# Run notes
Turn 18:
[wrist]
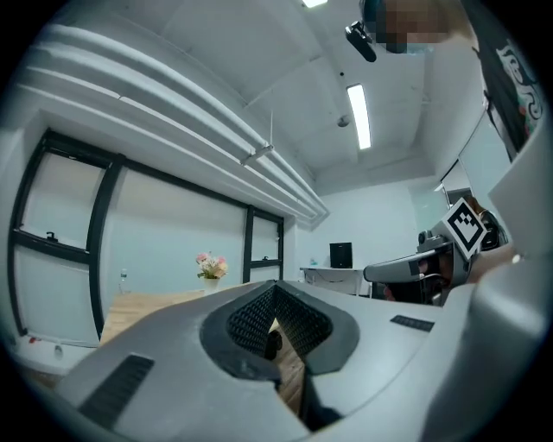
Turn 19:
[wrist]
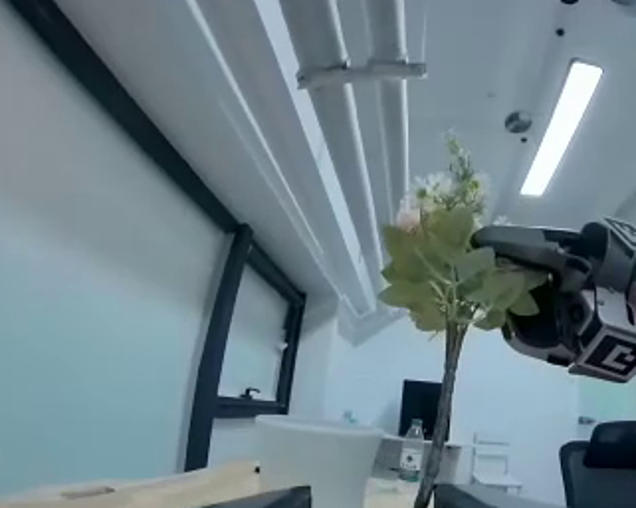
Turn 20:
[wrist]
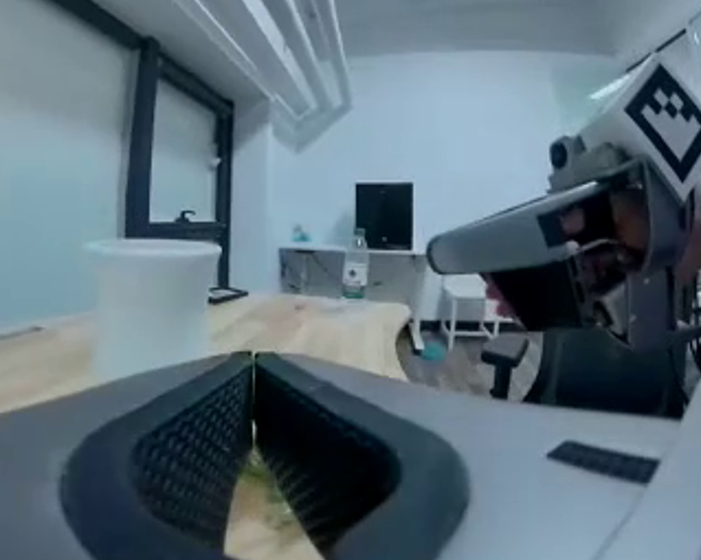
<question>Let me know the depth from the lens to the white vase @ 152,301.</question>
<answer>In this image, the depth of the white vase @ 152,301 is roughly 0.5 ft.</answer>
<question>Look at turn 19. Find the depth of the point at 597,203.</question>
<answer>Judging by eye, the point at 597,203 is 8.7 ft from the camera.</answer>
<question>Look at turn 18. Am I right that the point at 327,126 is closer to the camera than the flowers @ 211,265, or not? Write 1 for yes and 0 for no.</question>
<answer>0</answer>
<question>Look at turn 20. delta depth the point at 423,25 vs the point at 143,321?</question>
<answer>With the point at 143,321 set to zero depth, the point at 423,25 sits at 8.5 ft.</answer>
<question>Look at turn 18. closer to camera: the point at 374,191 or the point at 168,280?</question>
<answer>Of the two, the point at 374,191 and the point at 168,280, the one nearest the camera is the point at 168,280.</answer>
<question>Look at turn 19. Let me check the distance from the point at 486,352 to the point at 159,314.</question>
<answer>The segment joining the point at 486,352 and the point at 159,314 has a length of 9.6 ft.</answer>
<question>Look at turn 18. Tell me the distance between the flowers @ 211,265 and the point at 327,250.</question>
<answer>The distance separating the flowers @ 211,265 and the point at 327,250 is roughly 9.9 ft.</answer>
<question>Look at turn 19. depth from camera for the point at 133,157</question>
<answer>Seen from the camera, the point at 133,157 lies at a depth of 3.4 ft.</answer>
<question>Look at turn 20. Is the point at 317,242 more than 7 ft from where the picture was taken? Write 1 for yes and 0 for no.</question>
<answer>1</answer>
